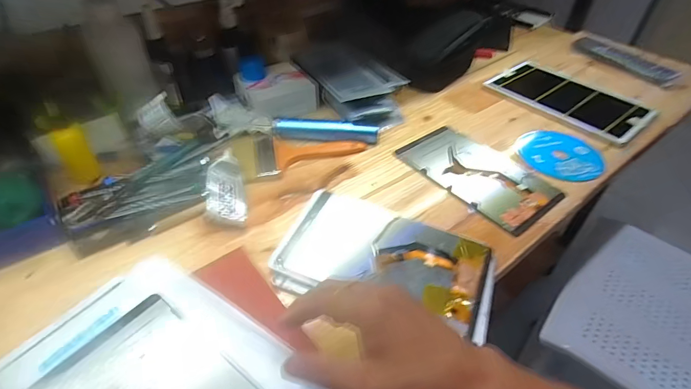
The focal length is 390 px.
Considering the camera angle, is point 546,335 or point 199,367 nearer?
point 199,367

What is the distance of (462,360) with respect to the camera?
244 mm

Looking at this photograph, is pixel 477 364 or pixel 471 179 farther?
pixel 471 179

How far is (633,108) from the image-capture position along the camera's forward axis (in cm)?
63.8

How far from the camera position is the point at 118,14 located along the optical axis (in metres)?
0.498

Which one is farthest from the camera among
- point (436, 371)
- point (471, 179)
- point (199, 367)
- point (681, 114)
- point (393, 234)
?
point (681, 114)

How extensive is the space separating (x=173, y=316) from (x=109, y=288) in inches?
3.21

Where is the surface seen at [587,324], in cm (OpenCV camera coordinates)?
(41.1, 22.1, 66.5)

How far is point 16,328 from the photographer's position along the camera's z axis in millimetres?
353

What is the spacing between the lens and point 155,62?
0.562 metres

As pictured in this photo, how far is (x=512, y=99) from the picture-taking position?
0.656m

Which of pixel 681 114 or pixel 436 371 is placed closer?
pixel 436 371

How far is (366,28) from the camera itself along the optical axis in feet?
2.703

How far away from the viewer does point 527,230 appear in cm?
45.8

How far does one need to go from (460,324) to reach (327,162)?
0.886ft

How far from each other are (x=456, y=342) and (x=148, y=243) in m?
0.336

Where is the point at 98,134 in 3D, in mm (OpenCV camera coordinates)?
(-319, -78, 504)

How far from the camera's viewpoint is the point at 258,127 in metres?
0.563

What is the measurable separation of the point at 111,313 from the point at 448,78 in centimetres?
59.4

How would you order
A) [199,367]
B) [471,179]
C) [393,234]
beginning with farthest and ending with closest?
1. [471,179]
2. [393,234]
3. [199,367]

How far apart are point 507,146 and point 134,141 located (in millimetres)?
540

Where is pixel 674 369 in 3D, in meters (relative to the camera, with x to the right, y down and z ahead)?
(0.526, 0.281, 0.625)

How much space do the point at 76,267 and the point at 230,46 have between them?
39.4 cm
